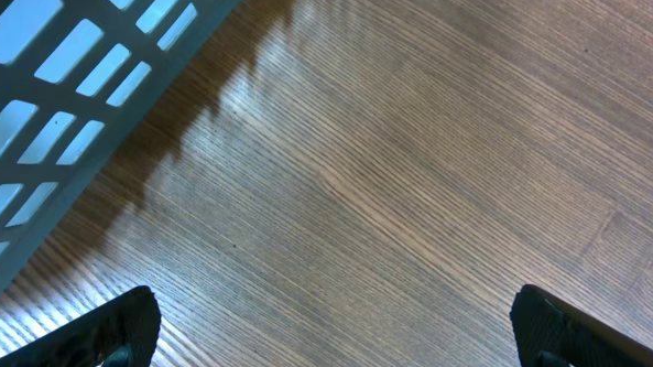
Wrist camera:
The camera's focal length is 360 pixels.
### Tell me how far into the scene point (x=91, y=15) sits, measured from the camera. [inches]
5.0 inches

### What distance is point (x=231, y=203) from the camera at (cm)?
22.3 centimetres

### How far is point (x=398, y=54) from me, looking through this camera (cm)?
22.7 centimetres

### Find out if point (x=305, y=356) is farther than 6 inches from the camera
yes

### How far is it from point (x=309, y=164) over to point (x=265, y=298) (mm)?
85 millimetres

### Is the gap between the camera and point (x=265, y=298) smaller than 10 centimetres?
no

